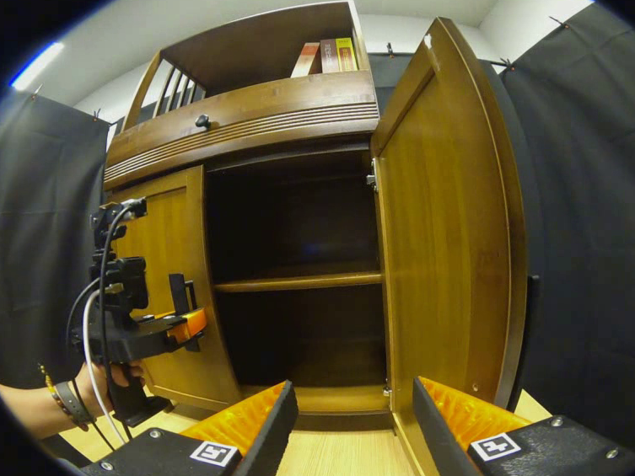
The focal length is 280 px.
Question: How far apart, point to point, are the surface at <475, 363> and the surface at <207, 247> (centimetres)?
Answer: 42.2 cm

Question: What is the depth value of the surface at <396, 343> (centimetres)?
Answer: 33.2 cm

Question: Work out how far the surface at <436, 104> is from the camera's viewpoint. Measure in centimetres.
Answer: 14.3 cm

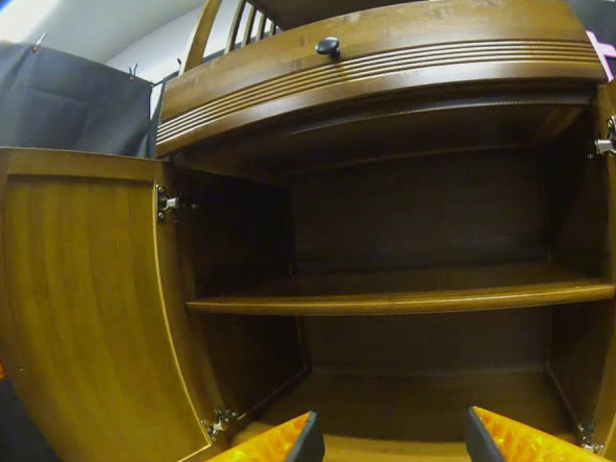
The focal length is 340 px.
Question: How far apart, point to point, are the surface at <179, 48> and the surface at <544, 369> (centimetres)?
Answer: 190.2 cm

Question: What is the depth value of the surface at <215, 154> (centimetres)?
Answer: 46.8 cm

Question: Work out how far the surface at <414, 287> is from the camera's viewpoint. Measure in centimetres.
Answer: 40.5 cm

